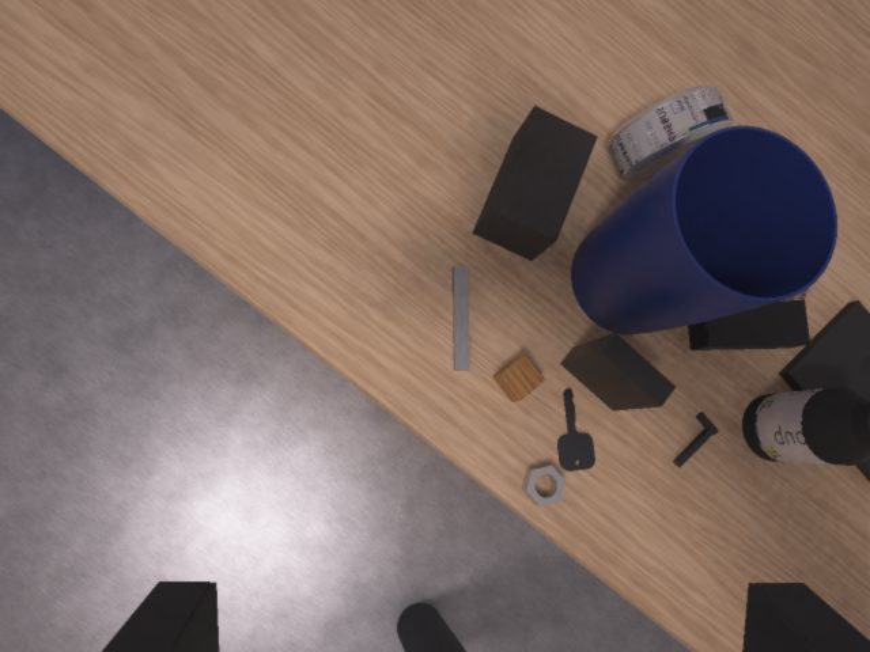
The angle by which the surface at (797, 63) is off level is 0 deg.
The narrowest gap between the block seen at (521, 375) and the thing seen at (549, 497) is 49mm.
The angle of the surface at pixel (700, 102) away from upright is 86 deg.
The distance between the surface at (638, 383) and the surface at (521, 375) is 81mm.
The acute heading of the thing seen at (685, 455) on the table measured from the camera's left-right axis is 41 deg.
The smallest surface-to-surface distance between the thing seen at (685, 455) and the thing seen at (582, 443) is 62mm.
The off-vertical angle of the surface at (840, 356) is 90 deg.
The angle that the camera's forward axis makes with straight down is 14 deg.
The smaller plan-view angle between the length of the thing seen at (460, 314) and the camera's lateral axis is 89 deg.
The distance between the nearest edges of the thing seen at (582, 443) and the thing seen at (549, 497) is 8mm.
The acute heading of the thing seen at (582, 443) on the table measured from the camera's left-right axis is 85 deg.
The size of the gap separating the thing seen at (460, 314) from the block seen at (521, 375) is 18mm.
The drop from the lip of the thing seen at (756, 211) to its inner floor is 153mm.
